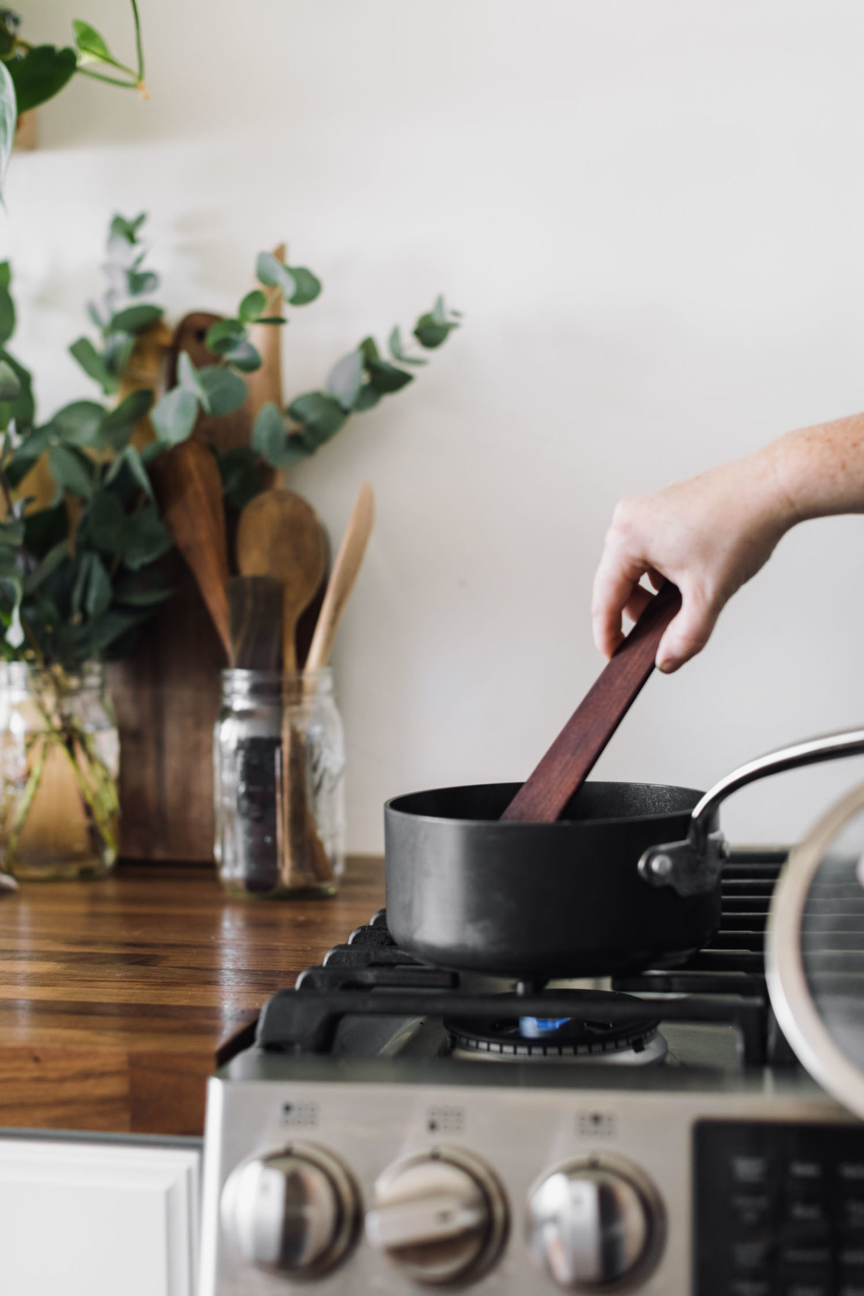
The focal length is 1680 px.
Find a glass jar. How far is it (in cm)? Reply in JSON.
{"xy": [279, 786], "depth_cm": 125.5}
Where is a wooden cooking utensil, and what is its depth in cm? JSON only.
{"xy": [299, 574], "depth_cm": 130.4}
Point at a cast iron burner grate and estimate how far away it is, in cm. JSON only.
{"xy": [454, 998], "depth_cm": 85.8}
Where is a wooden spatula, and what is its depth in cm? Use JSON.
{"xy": [595, 717], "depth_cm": 94.5}
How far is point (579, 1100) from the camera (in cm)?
80.2
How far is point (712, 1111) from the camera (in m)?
0.80
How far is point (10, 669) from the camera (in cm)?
130.2
